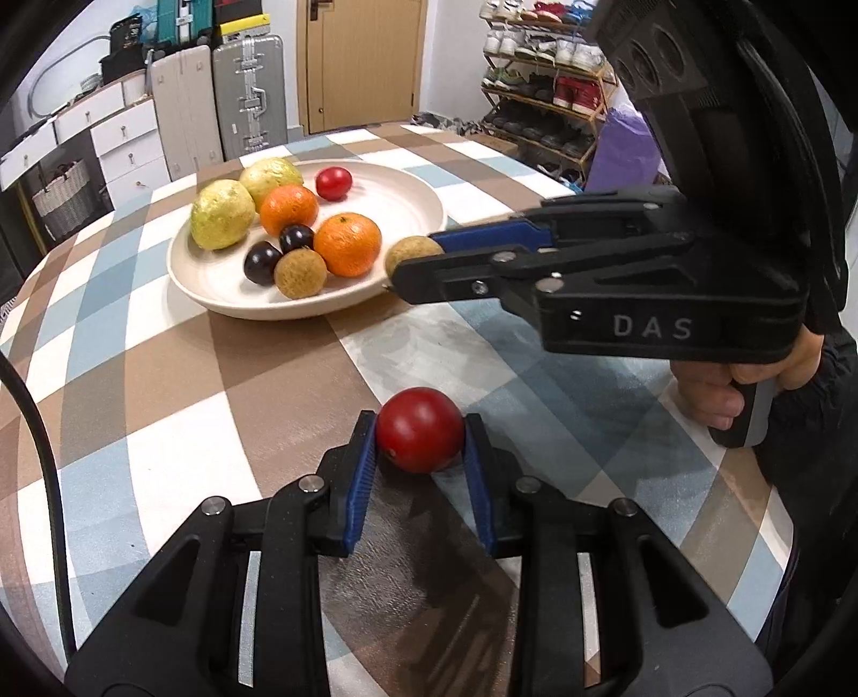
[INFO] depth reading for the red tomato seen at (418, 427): 10.5 centimeters.
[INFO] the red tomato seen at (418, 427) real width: 3.0 centimeters.
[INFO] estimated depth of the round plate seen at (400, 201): 25.4 centimeters.
